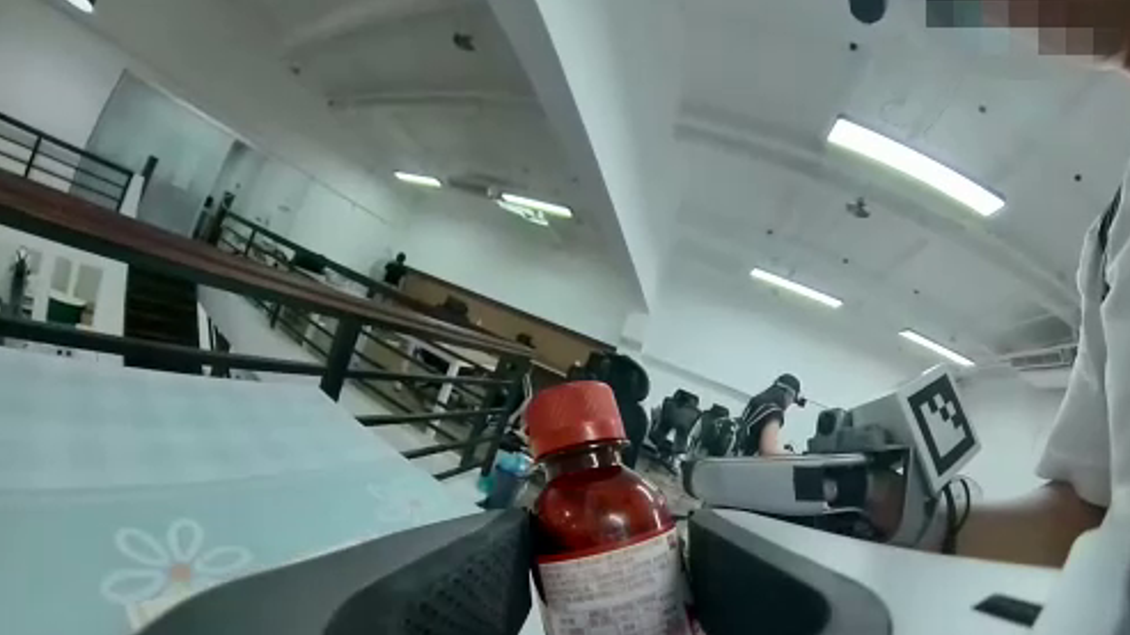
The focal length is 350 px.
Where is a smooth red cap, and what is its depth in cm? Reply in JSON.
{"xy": [574, 422], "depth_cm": 9.8}
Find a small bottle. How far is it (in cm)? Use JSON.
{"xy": [617, 588], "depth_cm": 7.9}
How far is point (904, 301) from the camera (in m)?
3.931
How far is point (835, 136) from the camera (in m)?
1.616
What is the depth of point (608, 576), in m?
0.080
